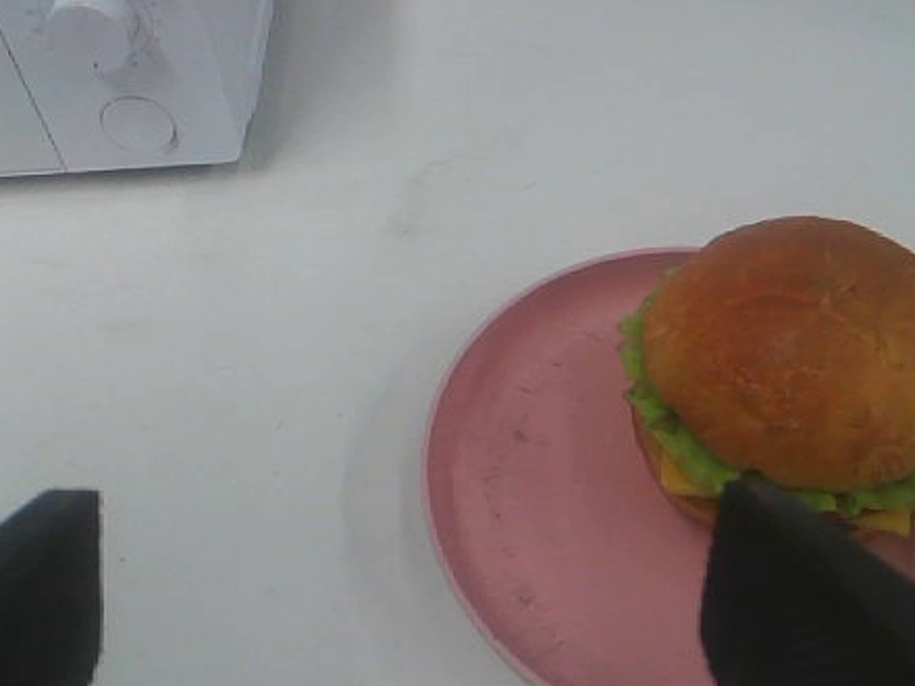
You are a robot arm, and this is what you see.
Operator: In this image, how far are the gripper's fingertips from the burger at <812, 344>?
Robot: 239 mm.
